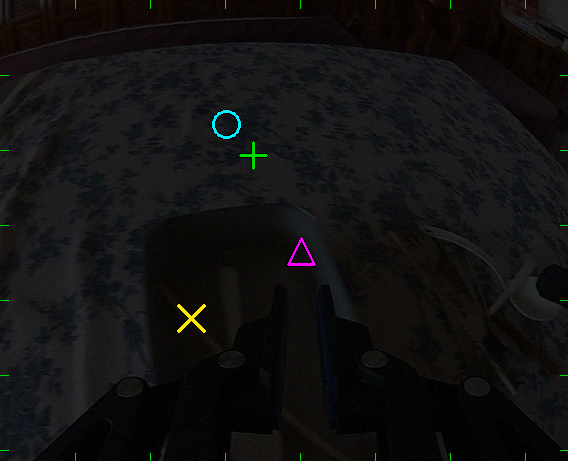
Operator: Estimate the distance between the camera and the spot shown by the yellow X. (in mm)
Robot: 219
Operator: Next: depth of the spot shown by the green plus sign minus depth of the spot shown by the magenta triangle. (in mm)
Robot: 87
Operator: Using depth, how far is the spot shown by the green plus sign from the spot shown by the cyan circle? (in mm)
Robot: 71
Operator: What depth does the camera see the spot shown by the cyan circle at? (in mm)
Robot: 386
